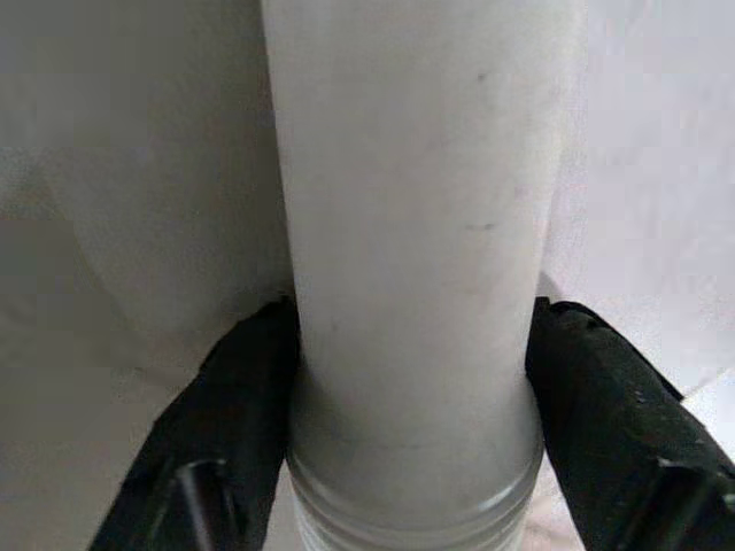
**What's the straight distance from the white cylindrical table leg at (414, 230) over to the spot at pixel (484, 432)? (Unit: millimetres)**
36 millimeters.

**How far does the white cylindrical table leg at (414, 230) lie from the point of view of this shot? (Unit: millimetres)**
57 millimeters.

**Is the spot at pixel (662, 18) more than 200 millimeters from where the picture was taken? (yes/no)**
No.

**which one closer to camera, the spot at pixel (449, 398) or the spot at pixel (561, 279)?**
The spot at pixel (449, 398).

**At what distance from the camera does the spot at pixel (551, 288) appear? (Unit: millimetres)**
102 millimeters.

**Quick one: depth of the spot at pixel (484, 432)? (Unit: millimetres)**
72 millimeters.

